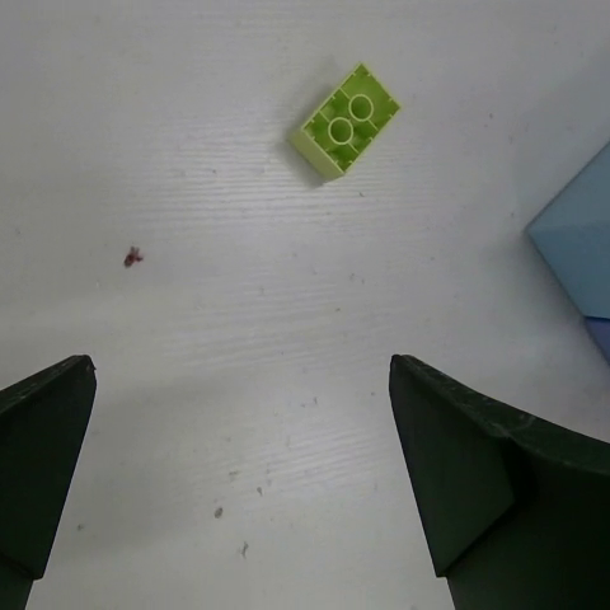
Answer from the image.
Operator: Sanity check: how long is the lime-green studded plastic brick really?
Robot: I'd put the lime-green studded plastic brick at 0.050 m.
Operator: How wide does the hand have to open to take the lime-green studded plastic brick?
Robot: roughly 0.030 m
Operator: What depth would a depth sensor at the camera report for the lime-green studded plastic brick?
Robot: I'd say 0.250 m.
